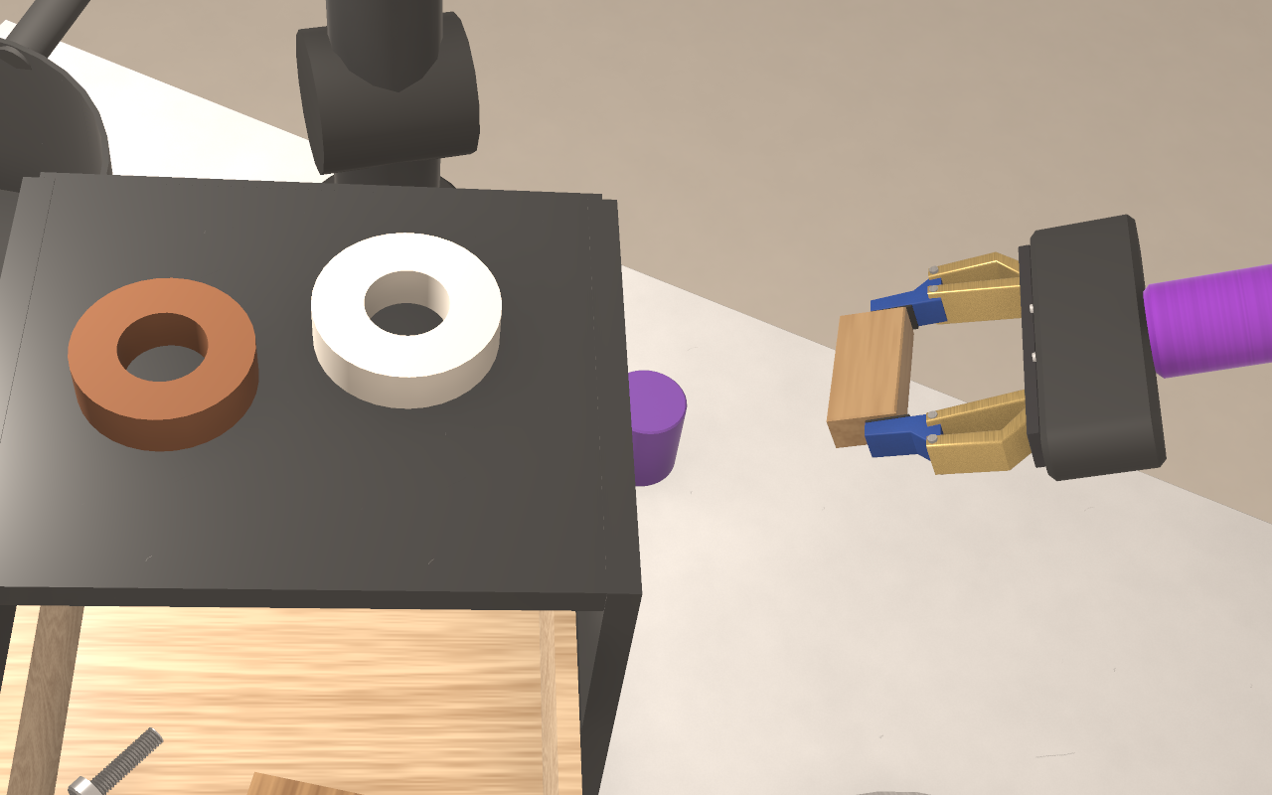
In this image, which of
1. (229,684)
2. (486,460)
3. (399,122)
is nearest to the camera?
(486,460)

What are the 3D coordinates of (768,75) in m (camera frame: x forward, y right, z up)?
(2.141, 0.164, 0.399)

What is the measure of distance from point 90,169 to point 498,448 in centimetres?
38.9

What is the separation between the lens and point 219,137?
1.02 meters

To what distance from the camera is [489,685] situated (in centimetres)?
68.9

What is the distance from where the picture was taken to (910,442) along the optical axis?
801mm

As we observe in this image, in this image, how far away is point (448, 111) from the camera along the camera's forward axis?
0.85 metres

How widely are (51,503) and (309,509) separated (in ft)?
0.29

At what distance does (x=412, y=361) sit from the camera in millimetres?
632

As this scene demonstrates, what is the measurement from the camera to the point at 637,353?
37.59 inches

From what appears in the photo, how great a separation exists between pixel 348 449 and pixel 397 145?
269 millimetres

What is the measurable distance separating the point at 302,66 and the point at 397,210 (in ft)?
0.65

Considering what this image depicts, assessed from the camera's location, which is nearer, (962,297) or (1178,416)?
(962,297)

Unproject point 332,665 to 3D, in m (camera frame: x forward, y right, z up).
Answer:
(0.687, -0.120, -0.106)

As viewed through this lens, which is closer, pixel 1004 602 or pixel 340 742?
pixel 340 742

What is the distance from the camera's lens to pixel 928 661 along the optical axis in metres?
0.86

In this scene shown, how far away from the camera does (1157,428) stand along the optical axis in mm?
743
